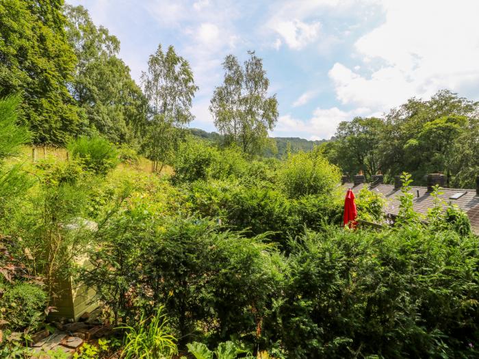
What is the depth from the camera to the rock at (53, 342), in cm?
225.0
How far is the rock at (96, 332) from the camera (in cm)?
245.1
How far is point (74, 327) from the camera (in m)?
2.527
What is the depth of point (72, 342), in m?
2.238
